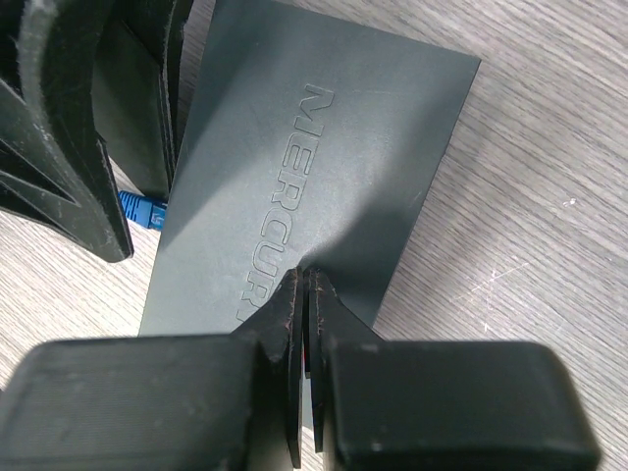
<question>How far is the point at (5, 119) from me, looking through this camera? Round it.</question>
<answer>10 cm.</answer>
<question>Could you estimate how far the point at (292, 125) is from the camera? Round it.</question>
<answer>14 cm.</answer>
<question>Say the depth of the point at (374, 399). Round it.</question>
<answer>3 cm.</answer>
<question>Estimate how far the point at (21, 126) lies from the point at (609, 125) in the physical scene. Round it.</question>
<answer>19 cm.</answer>
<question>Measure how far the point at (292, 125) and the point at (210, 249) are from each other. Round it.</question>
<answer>6 cm.</answer>
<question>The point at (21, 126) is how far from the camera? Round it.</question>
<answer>10 cm.</answer>
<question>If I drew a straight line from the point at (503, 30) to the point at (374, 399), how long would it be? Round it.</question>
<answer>16 cm.</answer>
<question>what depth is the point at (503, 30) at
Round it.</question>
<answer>14 cm.</answer>
